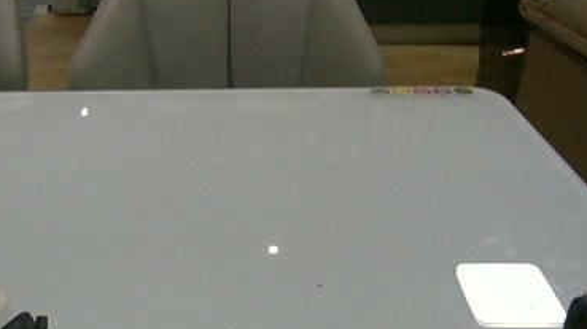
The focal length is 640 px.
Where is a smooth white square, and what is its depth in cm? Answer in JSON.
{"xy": [513, 296], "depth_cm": 50.5}
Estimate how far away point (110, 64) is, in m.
0.95
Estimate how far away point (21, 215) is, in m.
0.62
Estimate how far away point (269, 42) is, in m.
1.00
